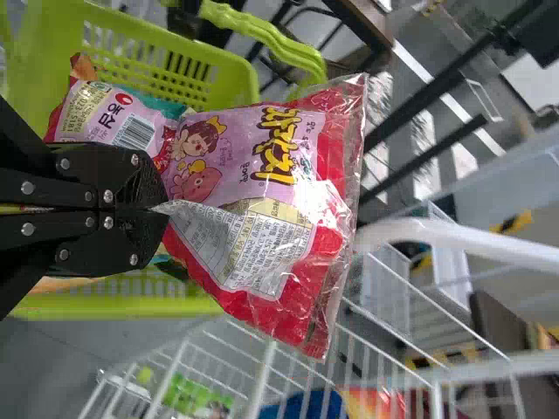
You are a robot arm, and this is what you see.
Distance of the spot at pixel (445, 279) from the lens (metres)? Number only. 1.49
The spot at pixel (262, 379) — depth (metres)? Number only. 0.30
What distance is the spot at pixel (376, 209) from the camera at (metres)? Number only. 2.29
